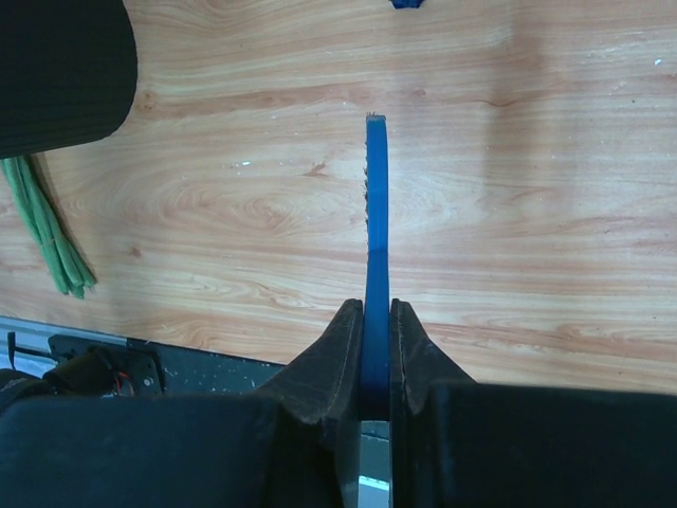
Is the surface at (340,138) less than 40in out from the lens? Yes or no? Yes
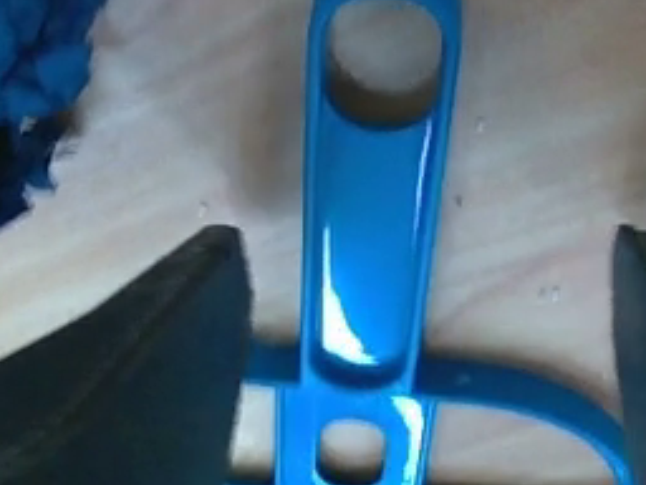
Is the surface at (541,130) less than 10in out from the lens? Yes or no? Yes
